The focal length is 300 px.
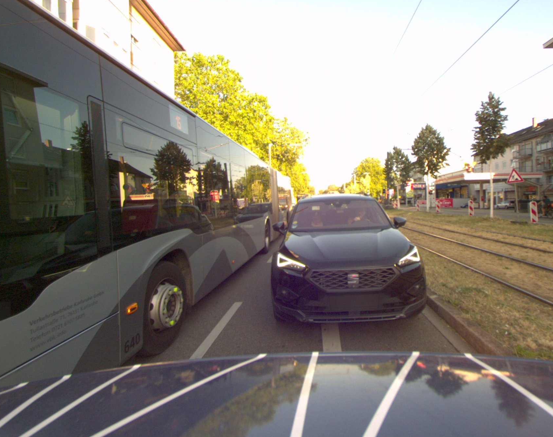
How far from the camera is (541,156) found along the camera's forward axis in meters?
41.1

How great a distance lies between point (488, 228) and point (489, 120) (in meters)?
6.55

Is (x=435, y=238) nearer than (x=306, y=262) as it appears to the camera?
No

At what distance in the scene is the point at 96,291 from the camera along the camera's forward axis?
7.77 ft

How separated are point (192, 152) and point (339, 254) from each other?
2.38 m

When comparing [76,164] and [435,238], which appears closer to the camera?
[76,164]

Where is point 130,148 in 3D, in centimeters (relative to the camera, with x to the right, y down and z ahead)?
(-133, -66, 298)

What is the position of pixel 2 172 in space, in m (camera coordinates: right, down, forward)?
(-1.48, -0.26, 1.86)

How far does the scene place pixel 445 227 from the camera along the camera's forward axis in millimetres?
15031

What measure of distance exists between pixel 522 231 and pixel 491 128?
710 cm

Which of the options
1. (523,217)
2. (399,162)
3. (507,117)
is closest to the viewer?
(507,117)

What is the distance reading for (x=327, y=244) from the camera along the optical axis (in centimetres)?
395

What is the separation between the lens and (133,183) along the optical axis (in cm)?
707

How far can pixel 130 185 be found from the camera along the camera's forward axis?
23.2ft

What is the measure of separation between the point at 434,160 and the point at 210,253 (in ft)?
85.6

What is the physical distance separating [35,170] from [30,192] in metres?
0.15

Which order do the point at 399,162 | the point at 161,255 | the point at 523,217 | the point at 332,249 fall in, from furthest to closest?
the point at 399,162
the point at 523,217
the point at 332,249
the point at 161,255

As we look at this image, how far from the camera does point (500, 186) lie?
5250 cm

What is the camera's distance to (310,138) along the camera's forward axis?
47.9 m

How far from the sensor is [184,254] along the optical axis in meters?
3.80

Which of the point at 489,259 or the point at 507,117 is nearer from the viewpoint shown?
the point at 489,259

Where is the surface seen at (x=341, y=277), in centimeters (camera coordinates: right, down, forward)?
(67, 58, 291)

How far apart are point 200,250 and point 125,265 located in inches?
58.9
